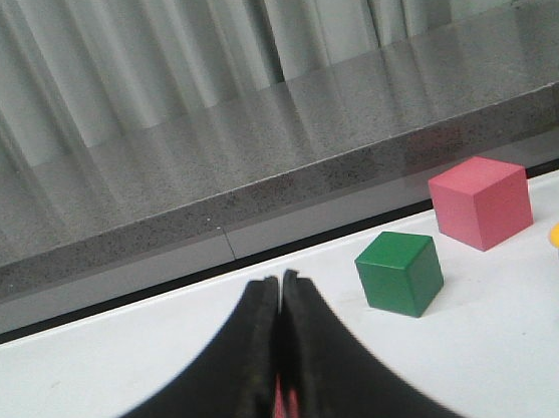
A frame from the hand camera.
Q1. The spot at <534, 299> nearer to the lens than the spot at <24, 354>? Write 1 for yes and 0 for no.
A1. 1

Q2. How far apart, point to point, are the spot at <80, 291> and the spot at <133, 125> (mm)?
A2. 611

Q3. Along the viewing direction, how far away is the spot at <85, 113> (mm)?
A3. 1098

